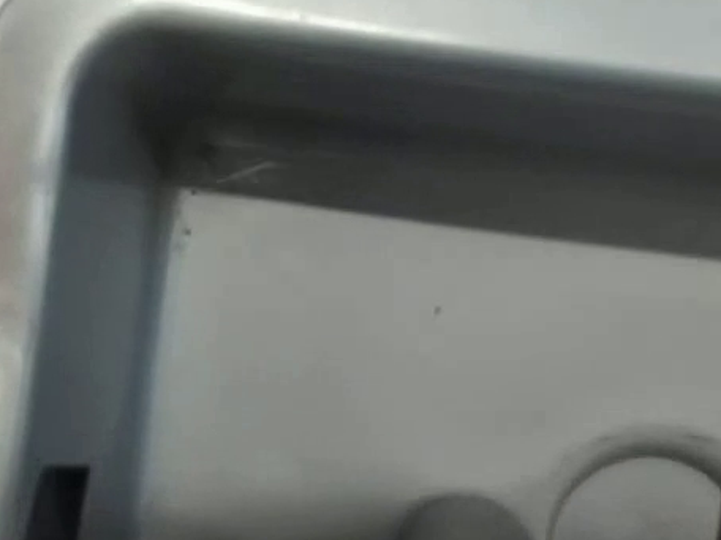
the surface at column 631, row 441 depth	236 millimetres.
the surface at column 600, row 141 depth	211 millimetres.
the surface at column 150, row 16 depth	171 millimetres.
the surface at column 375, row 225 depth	235 millimetres.
